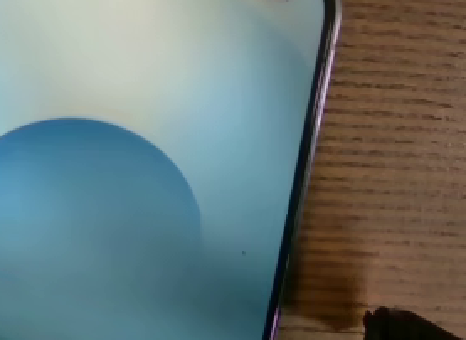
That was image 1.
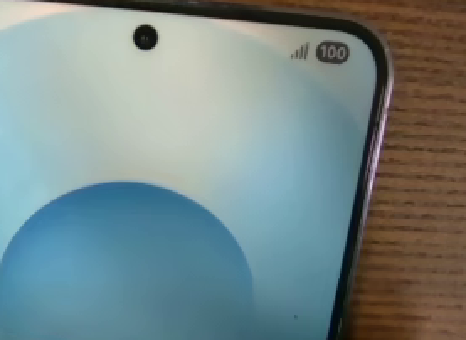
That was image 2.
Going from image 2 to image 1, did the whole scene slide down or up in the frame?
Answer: up
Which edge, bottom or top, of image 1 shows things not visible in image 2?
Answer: bottom
